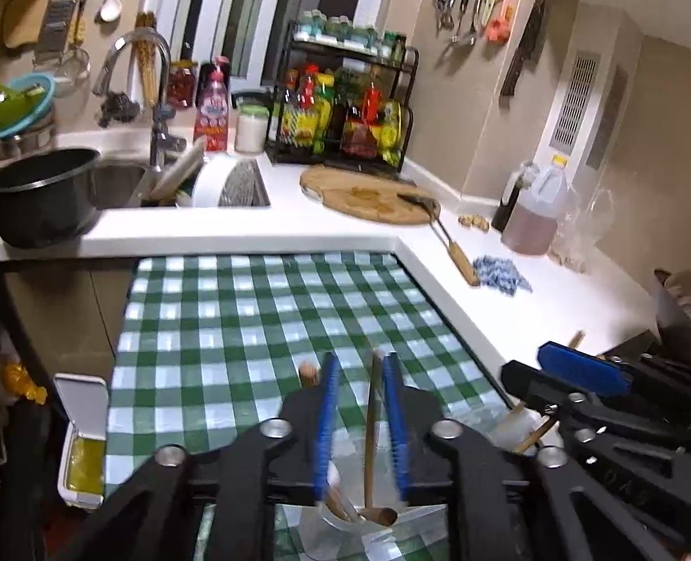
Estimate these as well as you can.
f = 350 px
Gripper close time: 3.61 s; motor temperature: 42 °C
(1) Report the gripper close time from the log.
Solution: 3.61 s
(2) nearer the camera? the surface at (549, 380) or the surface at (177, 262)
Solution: The surface at (549, 380).
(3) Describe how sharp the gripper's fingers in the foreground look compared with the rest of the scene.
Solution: Blurrier than the background
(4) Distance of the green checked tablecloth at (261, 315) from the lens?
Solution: Approx. 48.4cm.
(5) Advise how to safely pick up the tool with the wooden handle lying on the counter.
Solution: Grip it by the wooden handle and keep clear of its dark metal head.
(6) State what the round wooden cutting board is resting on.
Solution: The cutting board is resting on the white countertop.
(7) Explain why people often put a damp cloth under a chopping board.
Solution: A damp cloth keeps the board from sliding around while someone is cutting.
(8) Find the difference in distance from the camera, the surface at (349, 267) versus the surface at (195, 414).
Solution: Approx. 30.5cm.
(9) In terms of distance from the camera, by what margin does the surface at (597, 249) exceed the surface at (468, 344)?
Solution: Approx. 28.9cm.
